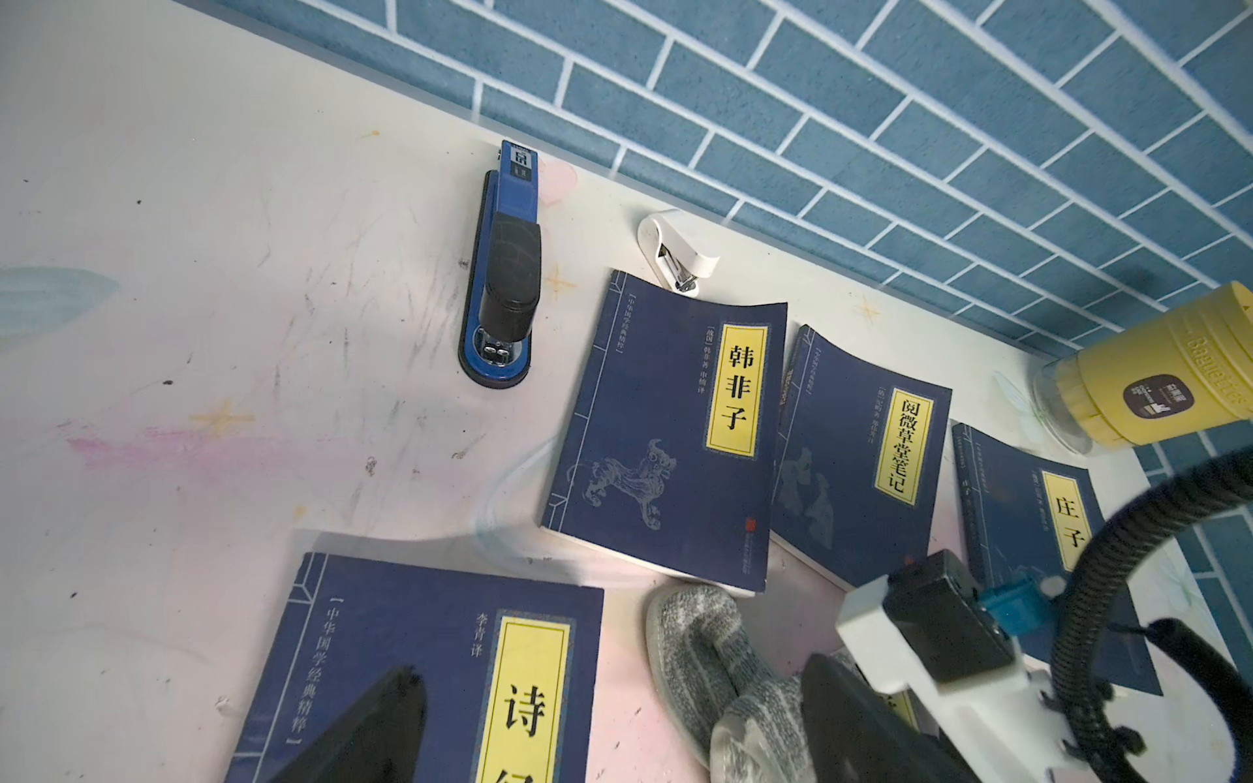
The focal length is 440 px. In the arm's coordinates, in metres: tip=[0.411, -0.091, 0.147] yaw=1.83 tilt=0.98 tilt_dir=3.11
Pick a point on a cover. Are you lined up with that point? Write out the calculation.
Cover: at (667, 452)
Spot straight below the gripper: (514, 657)
Offset right in the image ≈ 0.089 m
Offset up in the image ≈ 0.104 m
Image right, in the arm's axes = (cos(yaw), sin(yaw)) = (cos(1.83), sin(1.83)) = (-0.256, 0.967)
Image up, in the arm's axes = (-sin(yaw), cos(yaw)) = (-0.967, -0.256)
Move = offset right × image right + offset up × image up = 0.089 × (-0.256, 0.967) + 0.104 × (-0.967, -0.256) = (-0.123, 0.059) m
New position = tip + move = (0.411, -0.091) + (-0.123, 0.059) = (0.288, -0.032) m
Distance to move = √((-0.123)² + 0.059²) = 0.136 m
Lined up (within 0.02 m)? 0.136 ≥ 0.02, so no
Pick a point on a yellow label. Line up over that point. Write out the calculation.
Yellow label: at (741, 349)
Spot straight below the gripper: (514, 657)
Offset right in the image ≈ 0.138 m
Offset up in the image ≈ 0.174 m
Image right, in the arm's axes = (cos(yaw), sin(yaw)) = (cos(1.83), sin(1.83)) = (-0.256, 0.967)
Image up, in the arm's axes = (-sin(yaw), cos(yaw)) = (-0.967, -0.256)
Move = offset right × image right + offset up × image up = 0.138 × (-0.256, 0.967) + 0.174 × (-0.967, -0.256) = (-0.204, 0.089) m
New position = tip + move = (0.411, -0.091) + (-0.204, 0.089) = (0.207, -0.002) m
Distance to move = √((-0.204)² + 0.089²) = 0.223 m
Lined up before moving (within 0.02 m)? 0.223 ≥ 0.02, so no
